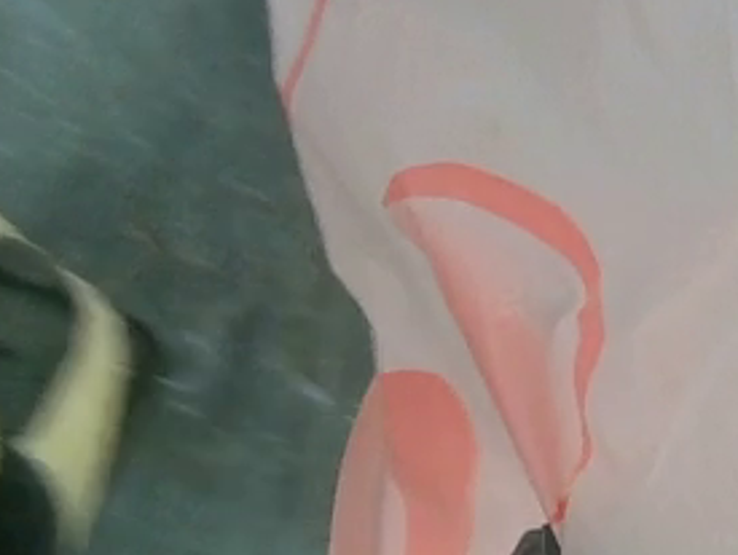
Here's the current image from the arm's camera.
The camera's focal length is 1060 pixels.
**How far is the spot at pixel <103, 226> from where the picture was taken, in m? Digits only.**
0.280

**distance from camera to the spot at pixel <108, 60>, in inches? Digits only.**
11.3

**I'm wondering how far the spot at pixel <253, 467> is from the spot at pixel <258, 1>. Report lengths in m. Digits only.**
0.120

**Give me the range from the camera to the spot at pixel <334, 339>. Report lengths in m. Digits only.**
0.280

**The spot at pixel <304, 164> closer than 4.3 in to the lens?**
No

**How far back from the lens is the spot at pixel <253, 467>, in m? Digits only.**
0.273

